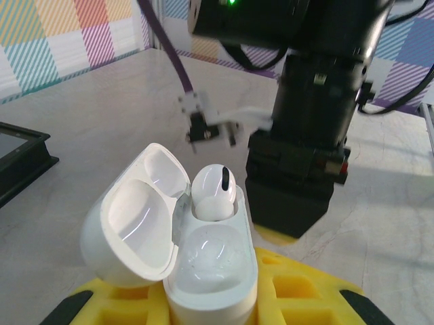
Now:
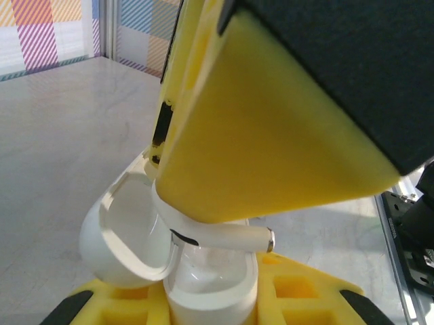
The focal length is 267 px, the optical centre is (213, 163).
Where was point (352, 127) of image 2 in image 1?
out of view
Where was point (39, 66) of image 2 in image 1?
[100, 62]
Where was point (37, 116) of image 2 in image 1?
[101, 101]
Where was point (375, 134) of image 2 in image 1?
moved
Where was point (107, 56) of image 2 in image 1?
[156, 47]
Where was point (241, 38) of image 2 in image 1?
moved
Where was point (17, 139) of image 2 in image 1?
[87, 120]
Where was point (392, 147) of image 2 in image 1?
moved
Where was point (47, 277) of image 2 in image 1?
hidden
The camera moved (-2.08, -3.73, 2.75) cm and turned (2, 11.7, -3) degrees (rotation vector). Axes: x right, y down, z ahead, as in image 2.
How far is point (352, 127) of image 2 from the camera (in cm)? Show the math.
Match in image 1: out of view, so can't triangulate
Depth by eye ≈ 3.4 cm
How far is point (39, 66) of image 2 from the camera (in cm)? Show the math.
Match in image 1: (100, 62)
Lens distortion: small
Corrected for the turn = (100, 62) rotated by (-2, -11.7, 3) degrees = (37, 54)
Parallax in y = 54 - 66 = -12 px
Pixels from centre = 54 - 163 = -109 px
Depth = (focal length × move down - pixels from centre × move ahead) / parallax = (267 × (-3.73) - (-109) × 2.75) / (-12) = (-995.91 - (-299.75)) / (-12) = -696.16 / (-12) = 58.0 cm
